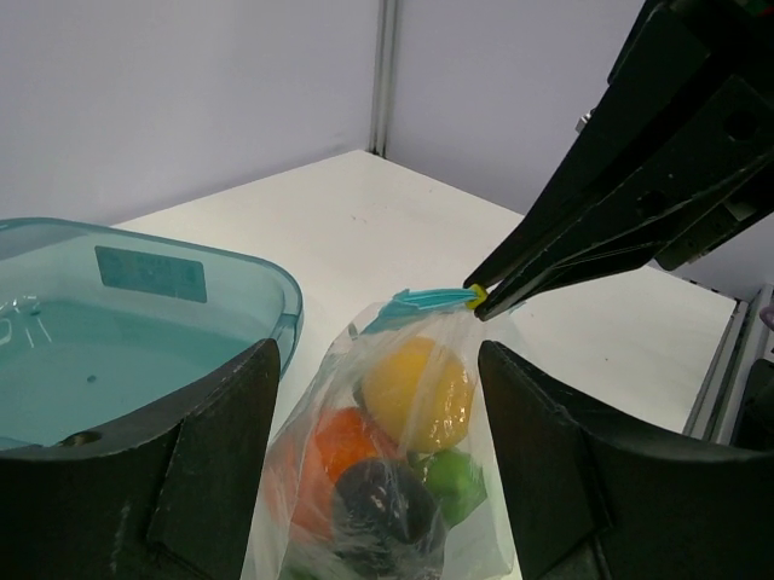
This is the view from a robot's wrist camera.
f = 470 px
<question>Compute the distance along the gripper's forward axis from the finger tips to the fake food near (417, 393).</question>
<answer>15mm</answer>
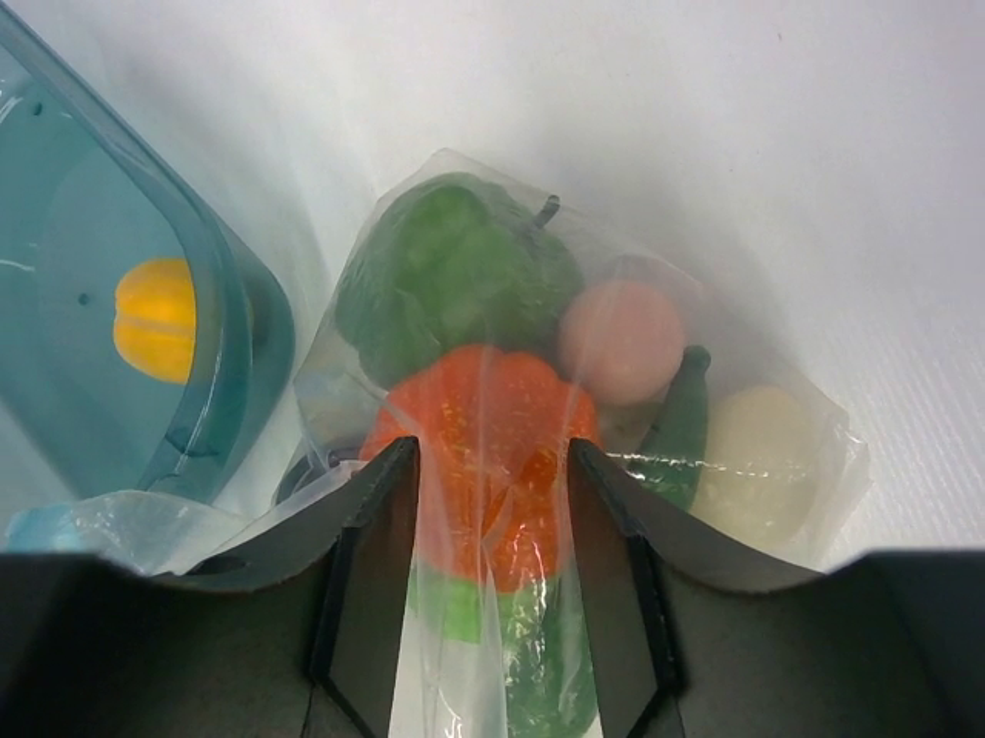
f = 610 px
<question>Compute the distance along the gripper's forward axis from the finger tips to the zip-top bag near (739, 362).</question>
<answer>77mm</answer>
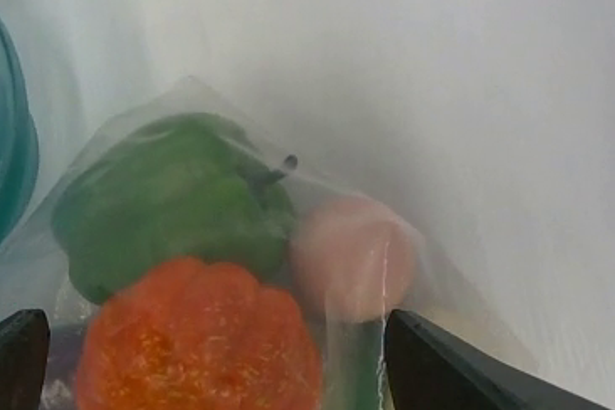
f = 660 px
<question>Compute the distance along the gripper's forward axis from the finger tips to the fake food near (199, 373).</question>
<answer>17mm</answer>
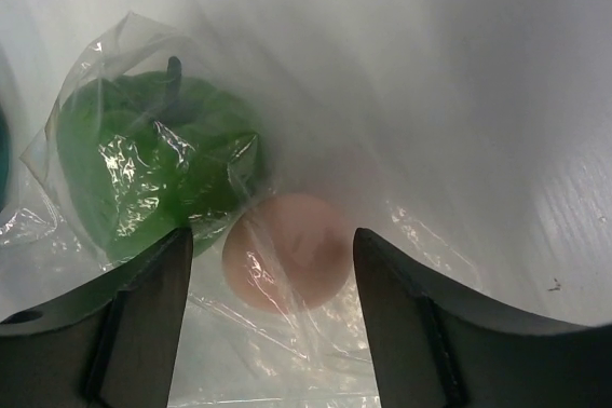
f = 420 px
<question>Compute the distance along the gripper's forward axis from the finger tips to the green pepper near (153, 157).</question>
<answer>13mm</answer>
